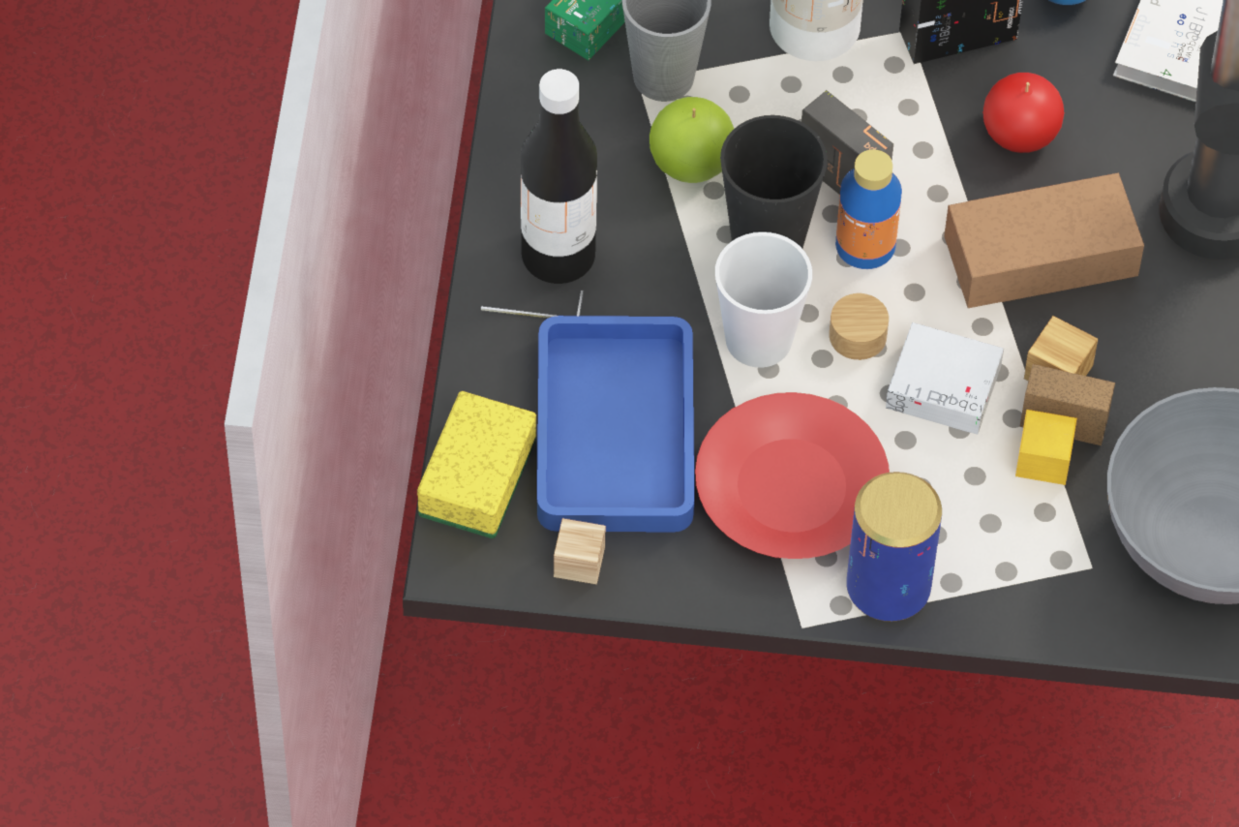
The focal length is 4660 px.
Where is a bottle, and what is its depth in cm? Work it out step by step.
Pixel: (868, 212)
Edge pixels: (839, 206), (899, 212)
Span in the image = sqrt((899 - 839)^2 + (212 - 206)^2) = 60 px
Real span ≈ 4.8 cm
Distance = focal length * real span / span in the image = 4660 * 4.8 / 60 = 372.8 cm
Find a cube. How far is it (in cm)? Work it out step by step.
Pixel: (1062, 349)
Edge pixels: (1034, 345), (1087, 372)
Span in the image = sqrt((1087 - 1034)^2 + (372 - 345)^2) = 59 px
Real span ≈ 4.8 cm
Distance = focal length * real span / span in the image = 4660 * 4.8 / 59 = 379.1 cm
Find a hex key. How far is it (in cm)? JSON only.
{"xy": [534, 314], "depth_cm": 373.3}
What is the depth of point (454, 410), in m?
3.642
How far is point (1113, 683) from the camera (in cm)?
359.0
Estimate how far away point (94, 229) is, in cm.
486.9
